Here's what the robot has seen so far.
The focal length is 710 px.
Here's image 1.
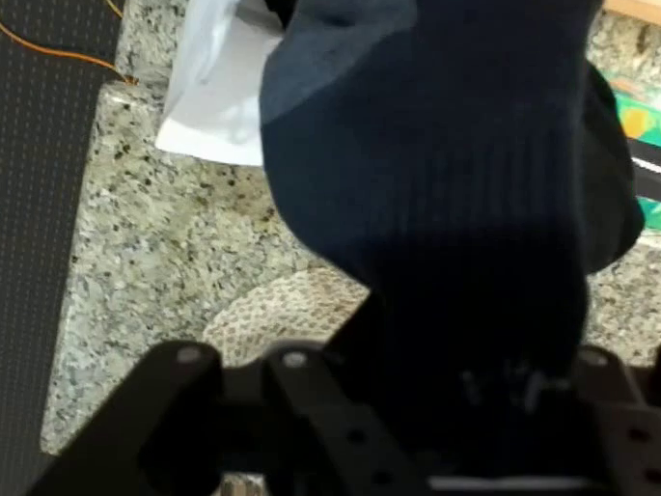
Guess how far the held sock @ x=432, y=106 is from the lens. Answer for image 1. 12.3 centimetres
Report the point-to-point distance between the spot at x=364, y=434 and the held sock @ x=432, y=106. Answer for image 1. 5.7 centimetres
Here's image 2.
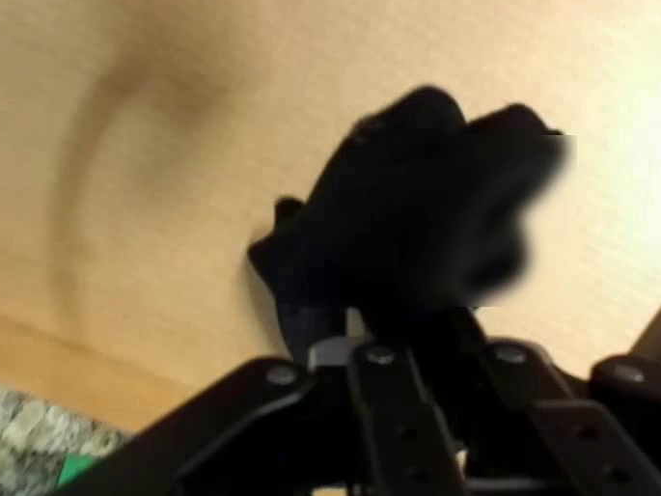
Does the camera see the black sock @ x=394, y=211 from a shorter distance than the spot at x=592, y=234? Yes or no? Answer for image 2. yes
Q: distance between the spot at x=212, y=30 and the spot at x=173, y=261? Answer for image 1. 36.3 centimetres
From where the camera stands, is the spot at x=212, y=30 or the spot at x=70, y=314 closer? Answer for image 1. the spot at x=212, y=30
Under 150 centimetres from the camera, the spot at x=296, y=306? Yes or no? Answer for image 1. yes
